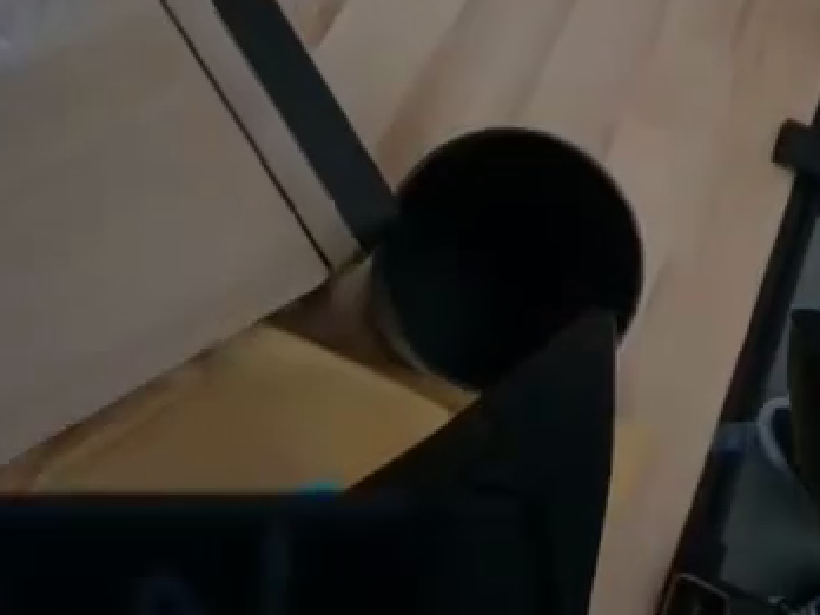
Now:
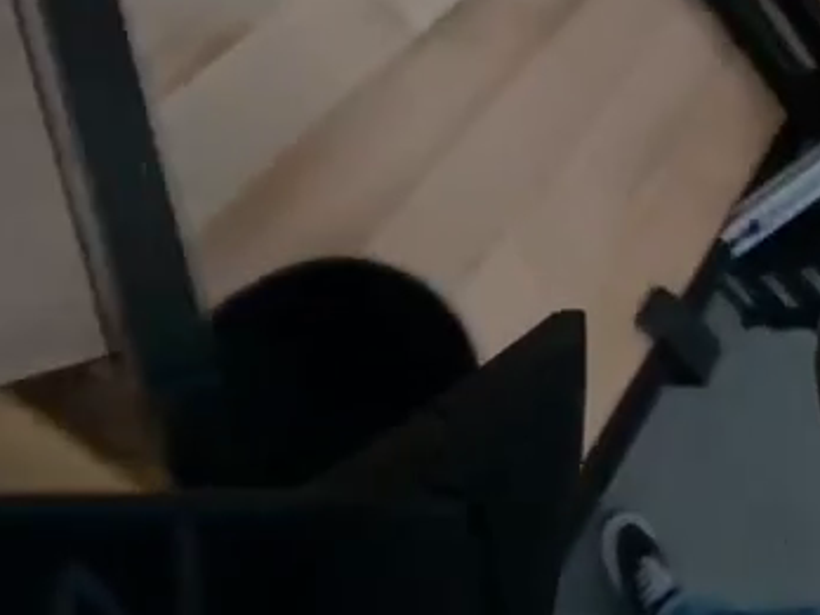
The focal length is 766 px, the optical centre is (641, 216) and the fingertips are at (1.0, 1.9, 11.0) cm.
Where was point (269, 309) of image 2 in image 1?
[440, 183]
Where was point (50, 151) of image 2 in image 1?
[232, 121]
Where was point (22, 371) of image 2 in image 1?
[267, 306]
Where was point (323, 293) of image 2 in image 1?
[484, 158]
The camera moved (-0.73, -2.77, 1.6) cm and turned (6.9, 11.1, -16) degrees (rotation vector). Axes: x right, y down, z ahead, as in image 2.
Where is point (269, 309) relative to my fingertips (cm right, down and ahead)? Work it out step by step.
Match in image 1: (440, 183)
Lens distortion: small
Corrected for the turn = (440, 183) rotated by (-6.9, -11.1, 16) degrees = (279, 196)
Shift in y = 196 - 309 = -113 px
Pixels from centre = 196 - 216 = -20 px
Depth = (focal length · move down - pixels from centre · move ahead) / shift = (766 · (-2.77) - (-20) · 1.6) / (-113) = (-2121.82 - (-32)) / (-113) = -2089.82 / (-113) = 18.5 cm
Right of the camera = (x - centre x) · depth / focal length = (269 - 641) · 18.5 / 766 = -9.0 cm
Down from the camera = (y - centre y) · depth / focal length = (309 - 216) · 18.5 / 766 = 2.2 cm
From the fingertips = (right, down, depth) - fingertips = (-9.0, 2.2, 18.5) - (1.0, 1.9, 11.0) = (-10.0, 0.3, 7.5) cm
Is that point where the fingertips would close? no
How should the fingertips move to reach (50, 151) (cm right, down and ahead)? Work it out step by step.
Match in image 1: (232, 121)
Lens distortion: small
Corrected for the turn = (232, 121) rotated by (-6.9, -11.1, 16) degrees = (65, 63)
Shift in y = 63 - 151 = -88 px
Pixels from centre = 63 - 216 = -153 px
Depth = (focal length · move down - pixels from centre · move ahead) / shift = (766 · (-2.77) - (-153) · 1.6) / (-88) = (-2121.82 - (-244.8)) / (-88) = -1877.02 / (-88) = 21.3 cm
Right of the camera ≈ -16.6 cm
Down from the camera ≈ -1.8 cm
From the fingertips = (right, down, depth) - fingertips = (-16.6, -1.8, 21.3) - (1.0, 1.9, 11.0) = (-17.6, -3.7, 10.3) cm
Is that point where the fingertips would close? no
